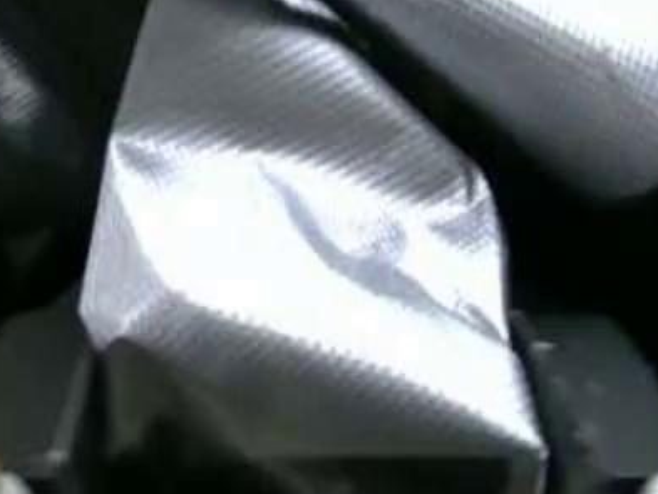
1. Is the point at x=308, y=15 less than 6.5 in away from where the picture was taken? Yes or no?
Yes
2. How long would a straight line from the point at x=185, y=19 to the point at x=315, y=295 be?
From the point at x=185, y=19 to the point at x=315, y=295 it is 1.1 in.
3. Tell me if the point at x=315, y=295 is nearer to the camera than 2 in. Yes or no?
No
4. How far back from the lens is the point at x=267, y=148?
Measured from the camera, the point at x=267, y=148 is 3.6 in away.
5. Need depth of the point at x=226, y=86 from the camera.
Looking through the camera, the point at x=226, y=86 is about 3.6 in away.
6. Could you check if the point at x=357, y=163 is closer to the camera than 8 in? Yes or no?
Yes
